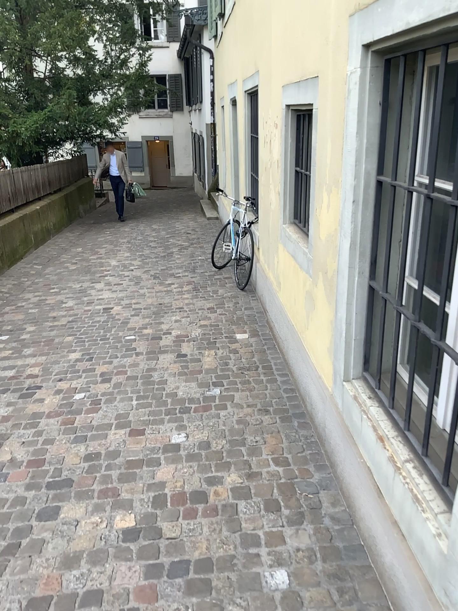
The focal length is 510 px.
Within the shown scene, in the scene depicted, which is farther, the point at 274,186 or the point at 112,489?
the point at 274,186

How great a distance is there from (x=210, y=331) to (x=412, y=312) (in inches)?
108

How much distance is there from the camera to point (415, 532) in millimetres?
1525

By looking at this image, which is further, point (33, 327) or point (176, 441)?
point (33, 327)

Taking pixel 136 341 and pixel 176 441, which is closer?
pixel 176 441

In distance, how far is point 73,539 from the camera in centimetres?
208

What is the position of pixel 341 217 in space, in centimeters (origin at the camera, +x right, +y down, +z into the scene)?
(47, -34, 211)

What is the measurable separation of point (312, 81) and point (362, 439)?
5.85 feet

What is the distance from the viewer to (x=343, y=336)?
2.20 metres

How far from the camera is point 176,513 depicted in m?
2.20

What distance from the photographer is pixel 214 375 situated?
3496 mm

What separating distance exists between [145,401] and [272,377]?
0.86 meters

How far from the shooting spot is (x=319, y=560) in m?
1.92

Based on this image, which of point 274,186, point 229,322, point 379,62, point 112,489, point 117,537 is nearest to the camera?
point 379,62

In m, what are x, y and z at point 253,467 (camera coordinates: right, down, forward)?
(0.12, 0.83, 2.49)

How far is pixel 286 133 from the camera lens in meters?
3.38

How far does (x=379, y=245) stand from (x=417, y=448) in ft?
2.62

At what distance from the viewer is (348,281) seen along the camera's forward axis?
84.4 inches

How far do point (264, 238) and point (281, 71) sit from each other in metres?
1.40

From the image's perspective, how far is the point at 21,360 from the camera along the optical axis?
13.1 feet

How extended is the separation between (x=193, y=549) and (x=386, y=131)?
1776 mm

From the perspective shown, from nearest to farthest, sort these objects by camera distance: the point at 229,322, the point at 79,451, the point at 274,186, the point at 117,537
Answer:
the point at 117,537 → the point at 79,451 → the point at 274,186 → the point at 229,322

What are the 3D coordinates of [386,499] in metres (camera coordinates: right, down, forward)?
(0.54, 0.68, 1.73)
